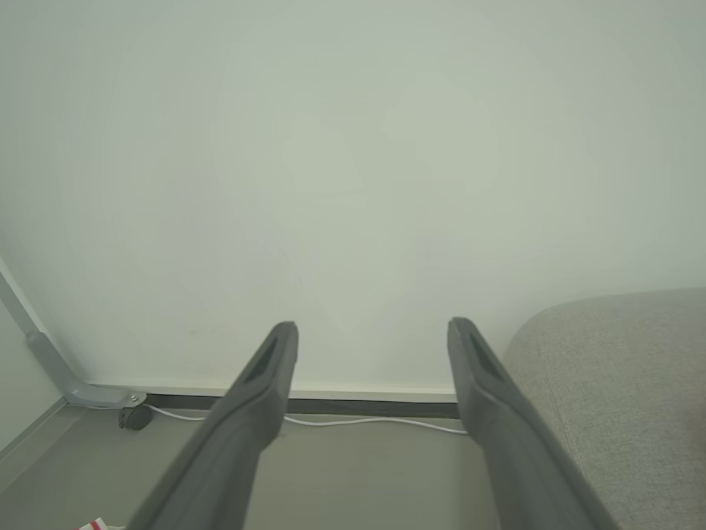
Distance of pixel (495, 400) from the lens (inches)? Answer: About 3.0 inches from the camera.
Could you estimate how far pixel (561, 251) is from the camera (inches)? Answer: It's roughly 21.4 inches from the lens.
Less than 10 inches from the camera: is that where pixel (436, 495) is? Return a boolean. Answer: False
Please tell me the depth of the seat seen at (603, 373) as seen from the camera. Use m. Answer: Its depth is about 0.295 meters.
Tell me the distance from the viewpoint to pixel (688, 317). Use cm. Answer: 33.0 centimeters or so.
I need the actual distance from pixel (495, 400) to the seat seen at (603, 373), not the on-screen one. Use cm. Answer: It comes to 28.8 centimeters.
